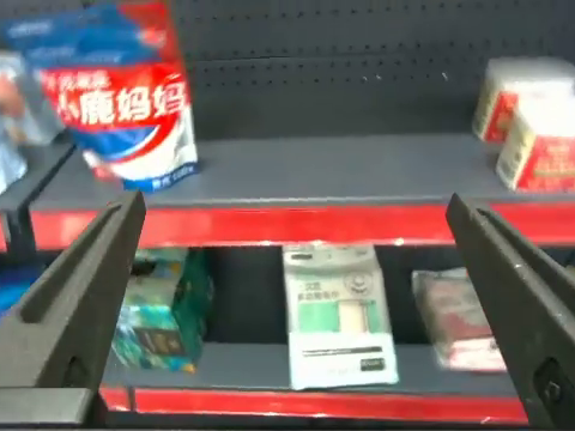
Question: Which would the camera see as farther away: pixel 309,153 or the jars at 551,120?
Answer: Pixel 309,153

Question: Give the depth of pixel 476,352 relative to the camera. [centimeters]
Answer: 66.7 centimeters

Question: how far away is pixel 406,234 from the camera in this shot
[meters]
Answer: 0.402 meters

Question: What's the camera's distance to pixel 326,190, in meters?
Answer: 0.413 meters

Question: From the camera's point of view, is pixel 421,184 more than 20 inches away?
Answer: No

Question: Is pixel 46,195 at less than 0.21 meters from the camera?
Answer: No

